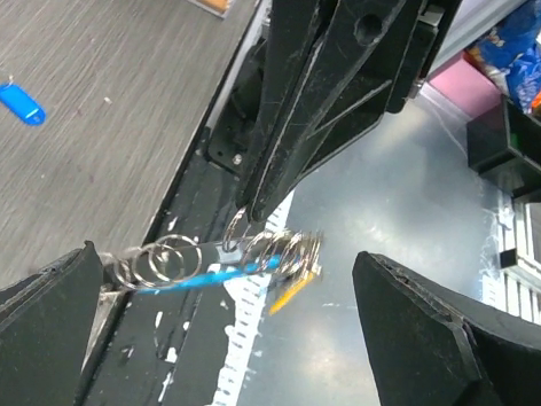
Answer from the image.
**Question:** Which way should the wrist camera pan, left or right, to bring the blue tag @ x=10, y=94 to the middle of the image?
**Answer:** Left

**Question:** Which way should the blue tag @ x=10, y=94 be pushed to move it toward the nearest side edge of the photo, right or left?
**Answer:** Left

